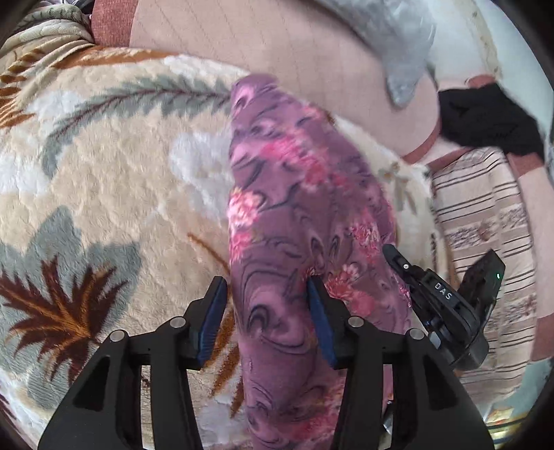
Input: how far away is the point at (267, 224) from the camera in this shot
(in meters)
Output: 0.115 m
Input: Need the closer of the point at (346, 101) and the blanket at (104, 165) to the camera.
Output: The blanket at (104, 165)
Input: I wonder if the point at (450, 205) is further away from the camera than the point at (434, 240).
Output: Yep
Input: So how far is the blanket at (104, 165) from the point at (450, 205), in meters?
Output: 0.762 m
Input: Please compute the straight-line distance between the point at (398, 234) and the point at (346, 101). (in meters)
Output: 0.241 m
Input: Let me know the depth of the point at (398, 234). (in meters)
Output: 0.295 m
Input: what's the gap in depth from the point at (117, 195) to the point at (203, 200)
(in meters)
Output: 0.034 m
